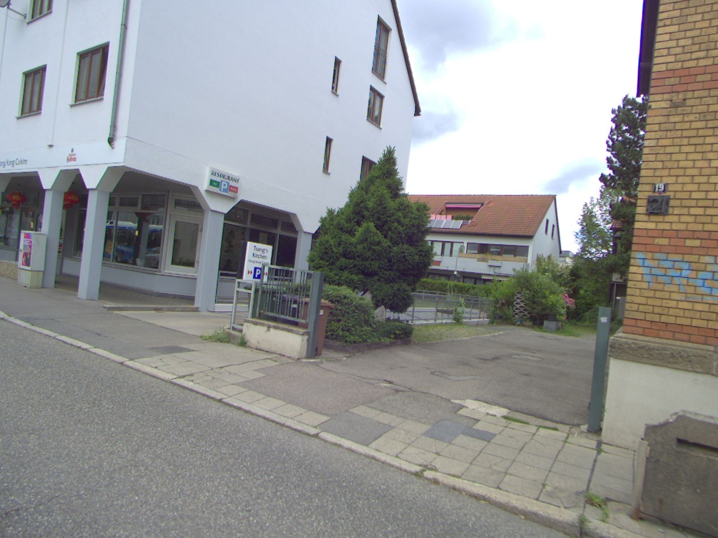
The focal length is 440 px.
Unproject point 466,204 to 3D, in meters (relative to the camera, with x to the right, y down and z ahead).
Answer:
(10.23, -5.93, 41.94)

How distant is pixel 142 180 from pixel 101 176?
1.58 m

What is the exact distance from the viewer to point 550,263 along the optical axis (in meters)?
25.6

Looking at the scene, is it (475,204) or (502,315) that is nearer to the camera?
(502,315)

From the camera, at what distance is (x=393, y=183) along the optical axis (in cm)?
1049

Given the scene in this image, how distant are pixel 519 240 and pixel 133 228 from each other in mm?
27054

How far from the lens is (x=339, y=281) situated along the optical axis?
32.0 ft

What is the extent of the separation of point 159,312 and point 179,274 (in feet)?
9.07

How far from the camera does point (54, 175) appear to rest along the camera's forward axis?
39.5 feet

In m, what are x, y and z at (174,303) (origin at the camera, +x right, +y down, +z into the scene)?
(-5.09, 0.93, 12.39)

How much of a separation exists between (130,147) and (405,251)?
665cm

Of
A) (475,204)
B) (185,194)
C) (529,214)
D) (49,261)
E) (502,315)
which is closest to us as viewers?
(49,261)

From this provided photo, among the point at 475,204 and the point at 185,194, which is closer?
the point at 185,194

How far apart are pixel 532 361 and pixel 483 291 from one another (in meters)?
20.0

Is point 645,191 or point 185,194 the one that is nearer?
point 645,191

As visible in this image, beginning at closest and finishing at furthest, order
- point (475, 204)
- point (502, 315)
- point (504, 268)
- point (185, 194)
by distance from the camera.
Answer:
1. point (185, 194)
2. point (502, 315)
3. point (504, 268)
4. point (475, 204)

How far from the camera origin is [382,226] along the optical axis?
10.0 m

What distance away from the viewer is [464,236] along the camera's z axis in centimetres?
3744

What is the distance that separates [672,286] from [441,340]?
734 centimetres

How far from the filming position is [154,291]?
44.0 feet

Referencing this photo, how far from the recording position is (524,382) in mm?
7212

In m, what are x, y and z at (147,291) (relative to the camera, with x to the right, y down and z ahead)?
(-6.41, 0.65, 13.60)

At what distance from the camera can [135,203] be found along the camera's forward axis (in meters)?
17.4
